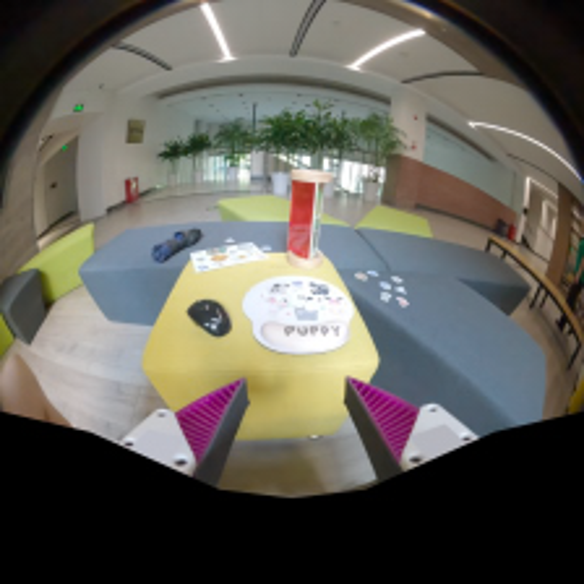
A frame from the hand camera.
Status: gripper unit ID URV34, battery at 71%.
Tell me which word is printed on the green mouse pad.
The mouse pad is white rather than green, and it says "PUPPY".
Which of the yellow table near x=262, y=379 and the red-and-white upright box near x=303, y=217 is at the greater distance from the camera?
I think the red-and-white upright box.
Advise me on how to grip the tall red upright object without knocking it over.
Grip its sides gently, keeping it upright.
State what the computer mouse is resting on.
The yellow table
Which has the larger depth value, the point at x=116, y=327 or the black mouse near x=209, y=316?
That would be the point at x=116, y=327.
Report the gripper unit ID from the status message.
URV34
